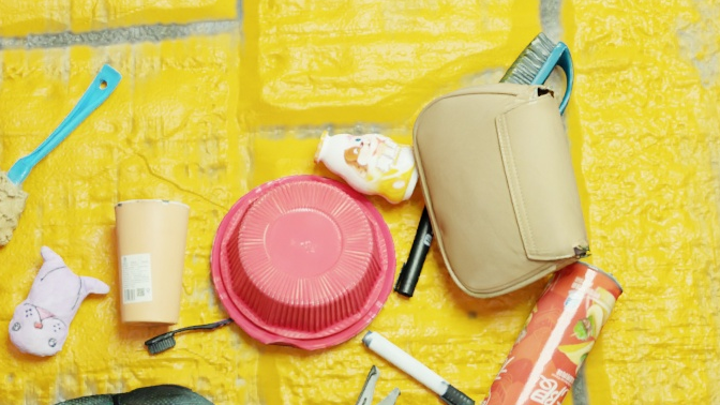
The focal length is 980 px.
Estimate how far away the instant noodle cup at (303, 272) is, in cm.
99.7
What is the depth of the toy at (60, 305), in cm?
102.3
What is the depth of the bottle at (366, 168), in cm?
101.7
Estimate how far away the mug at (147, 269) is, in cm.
100.9
